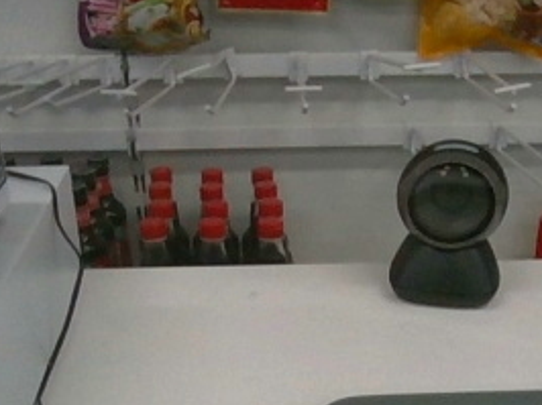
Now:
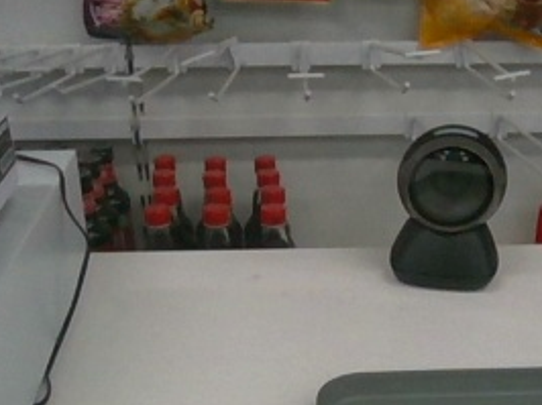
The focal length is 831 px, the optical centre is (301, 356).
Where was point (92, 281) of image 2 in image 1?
[86, 300]
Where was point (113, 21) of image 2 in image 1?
[108, 32]
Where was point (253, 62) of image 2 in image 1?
[250, 73]
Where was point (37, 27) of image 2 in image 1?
[32, 38]
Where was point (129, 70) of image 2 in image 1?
[125, 81]
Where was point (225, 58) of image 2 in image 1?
[221, 69]
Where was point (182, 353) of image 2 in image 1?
[177, 374]
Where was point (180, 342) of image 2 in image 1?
[175, 363]
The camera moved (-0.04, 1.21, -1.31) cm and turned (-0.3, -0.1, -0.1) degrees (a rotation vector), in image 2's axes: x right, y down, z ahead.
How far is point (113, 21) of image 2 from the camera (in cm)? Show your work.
In image 1: (108, 32)
Lens distortion: small
Corrected for the turn = (108, 32) rotated by (0.3, 0.1, 0.1) degrees = (110, 27)
Shift in y = 27 − 21 = 6 px, too small to triangulate
Depth ≈ 102.9 cm
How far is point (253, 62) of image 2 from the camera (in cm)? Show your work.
In image 1: (250, 73)
Lens distortion: small
Corrected for the turn = (250, 73) rotated by (0.3, 0.1, 0.1) degrees = (252, 68)
Shift in y = 68 − 62 = 6 px, too small to triangulate
Depth ≈ 109.4 cm
